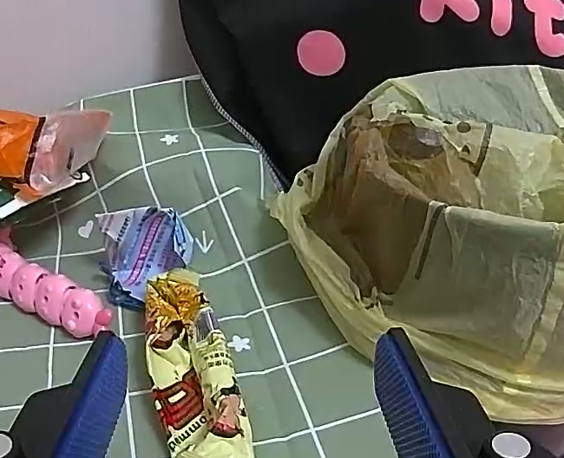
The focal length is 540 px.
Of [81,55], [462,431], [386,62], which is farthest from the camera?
[81,55]

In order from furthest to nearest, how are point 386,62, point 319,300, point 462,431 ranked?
point 386,62 > point 319,300 > point 462,431

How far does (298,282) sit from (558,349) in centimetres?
18.1

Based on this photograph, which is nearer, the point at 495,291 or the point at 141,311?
the point at 495,291

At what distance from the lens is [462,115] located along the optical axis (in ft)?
1.118

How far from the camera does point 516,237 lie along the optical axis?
22.0 cm

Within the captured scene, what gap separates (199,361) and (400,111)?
182 millimetres

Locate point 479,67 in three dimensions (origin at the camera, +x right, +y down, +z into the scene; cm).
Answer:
(14.9, -11.9, 37.1)

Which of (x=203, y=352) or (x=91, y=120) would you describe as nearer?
(x=203, y=352)

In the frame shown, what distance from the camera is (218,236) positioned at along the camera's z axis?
0.390 m

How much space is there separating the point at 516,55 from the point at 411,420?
15.43 inches

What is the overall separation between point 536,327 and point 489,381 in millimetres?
49

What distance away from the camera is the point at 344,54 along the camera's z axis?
15.50 inches

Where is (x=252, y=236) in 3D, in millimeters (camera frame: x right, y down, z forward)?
(-21, 5, 384)

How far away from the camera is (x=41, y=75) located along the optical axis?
446 millimetres

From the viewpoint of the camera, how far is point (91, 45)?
0.448 m

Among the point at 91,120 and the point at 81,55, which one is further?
the point at 81,55

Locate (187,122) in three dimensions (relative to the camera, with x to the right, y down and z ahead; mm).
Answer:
(-79, -90, 445)

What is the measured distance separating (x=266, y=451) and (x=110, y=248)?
17.9 cm

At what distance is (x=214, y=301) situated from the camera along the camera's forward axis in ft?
1.187

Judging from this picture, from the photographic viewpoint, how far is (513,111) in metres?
0.345

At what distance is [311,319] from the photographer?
1.107 feet

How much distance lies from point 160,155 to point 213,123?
2.38 inches
